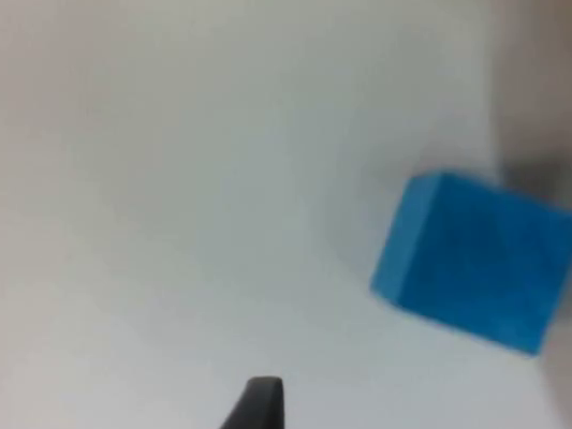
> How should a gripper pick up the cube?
Close the gripper on two opposite sides of the cube and lift it straight up.
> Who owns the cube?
Can't tell from the photo.
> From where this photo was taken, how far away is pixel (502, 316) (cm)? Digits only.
20.9
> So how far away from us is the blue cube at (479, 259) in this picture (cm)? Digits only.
20.9
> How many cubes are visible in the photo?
There is one cube.
